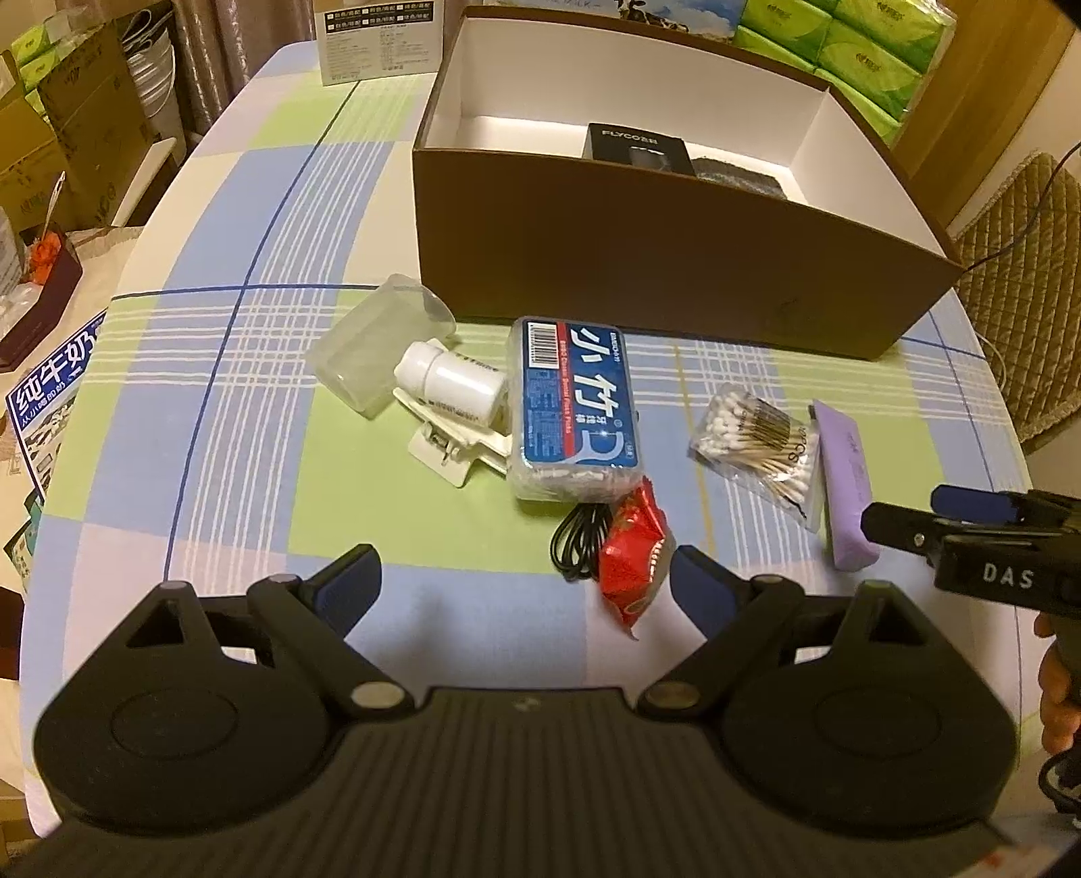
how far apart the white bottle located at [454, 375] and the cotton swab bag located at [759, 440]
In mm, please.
In the real scene, the white bottle located at [454, 375] and the cotton swab bag located at [759, 440] are separated by 165 millimeters, point to point.

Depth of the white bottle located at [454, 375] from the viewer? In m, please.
Relative to the camera, the white bottle located at [454, 375] sits at a depth of 0.219 meters.

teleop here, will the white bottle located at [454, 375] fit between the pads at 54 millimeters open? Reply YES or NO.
YES

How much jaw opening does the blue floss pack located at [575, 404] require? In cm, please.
Edge to edge, the blue floss pack located at [575, 404] spans 5.5 centimeters.

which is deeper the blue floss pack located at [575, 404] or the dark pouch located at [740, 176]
Depth comparison of the blue floss pack located at [575, 404] and the dark pouch located at [740, 176]: the farther is the dark pouch.

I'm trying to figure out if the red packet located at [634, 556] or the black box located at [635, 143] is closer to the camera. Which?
Comparing the red packet located at [634, 556] and the black box located at [635, 143], the smaller distance from the camera belongs to the red packet.

